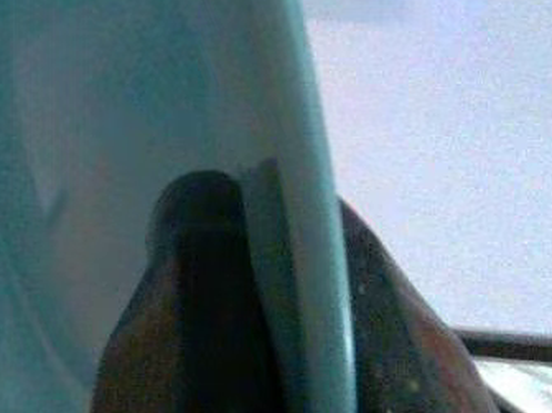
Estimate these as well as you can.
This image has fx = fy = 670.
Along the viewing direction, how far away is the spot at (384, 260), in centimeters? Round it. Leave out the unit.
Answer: 7
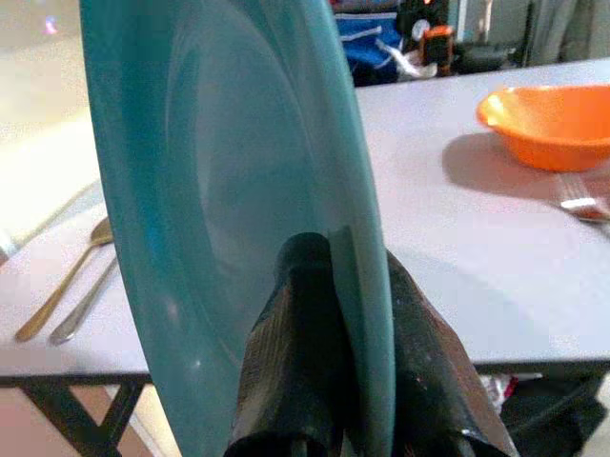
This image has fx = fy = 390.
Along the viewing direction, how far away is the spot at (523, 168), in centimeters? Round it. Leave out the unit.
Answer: 40
